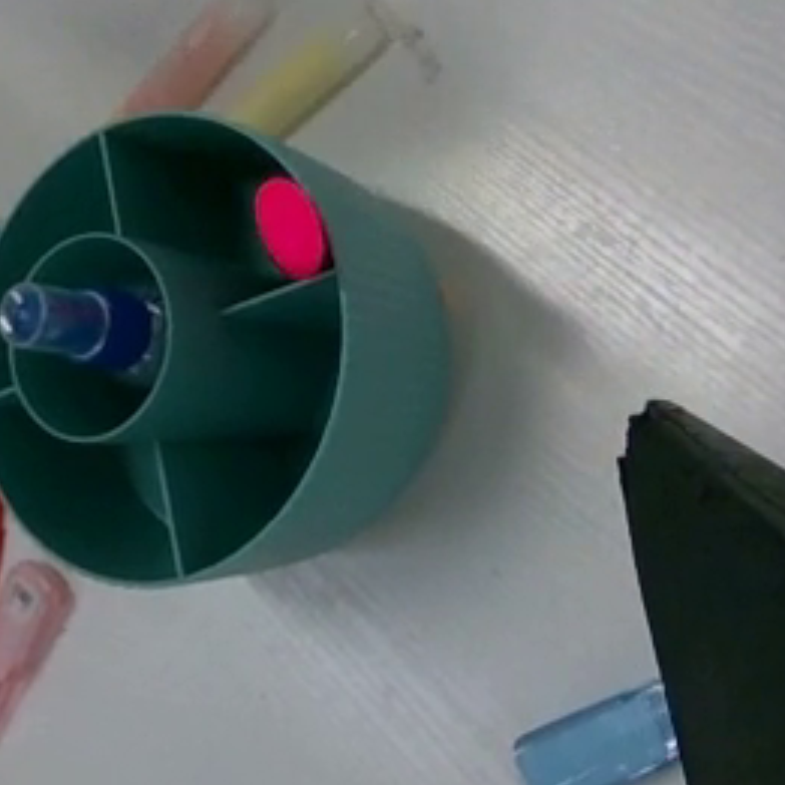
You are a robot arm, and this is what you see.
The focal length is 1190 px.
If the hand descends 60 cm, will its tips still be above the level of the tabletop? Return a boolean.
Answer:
False
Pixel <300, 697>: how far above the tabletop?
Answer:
About 0.0 cm
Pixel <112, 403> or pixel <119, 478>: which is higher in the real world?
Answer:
Pixel <112, 403>
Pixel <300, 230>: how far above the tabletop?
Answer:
About 11.1 cm
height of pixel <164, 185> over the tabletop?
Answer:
About 6.9 cm
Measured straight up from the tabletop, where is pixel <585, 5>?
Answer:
About 0.0 cm
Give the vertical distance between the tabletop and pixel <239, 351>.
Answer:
About 8.6 cm
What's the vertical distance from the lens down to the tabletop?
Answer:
About 38.3 cm
